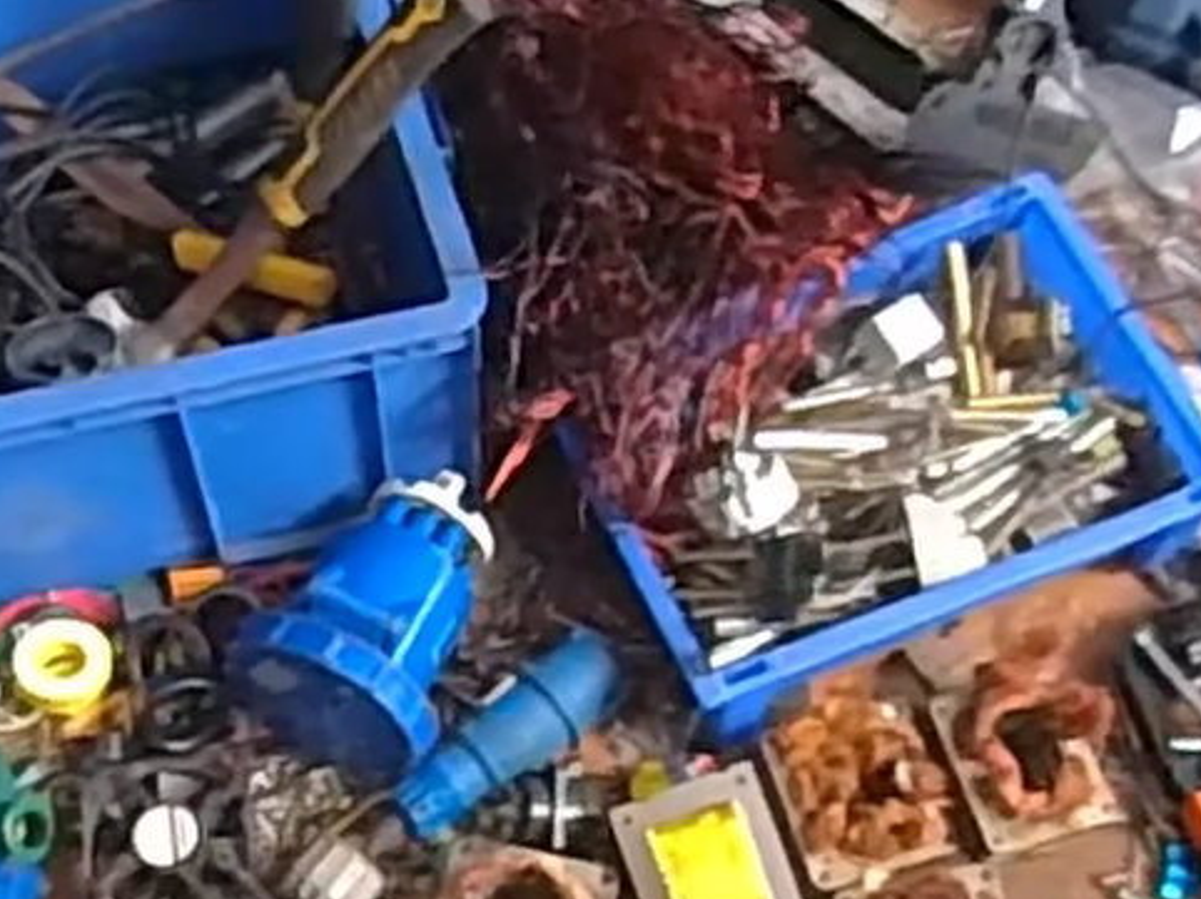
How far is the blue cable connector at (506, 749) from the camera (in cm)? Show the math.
Endpoints: (404, 832), (612, 654)
True span ≈ 13.5 cm
Span in the image = √((612 - 404)² + (832 - 654)²) = 274 px
Focal length ≈ 1770 px
Distance = focal length · true span / span in the image = 1770 · 13.5 / 274 = 87.2 cm
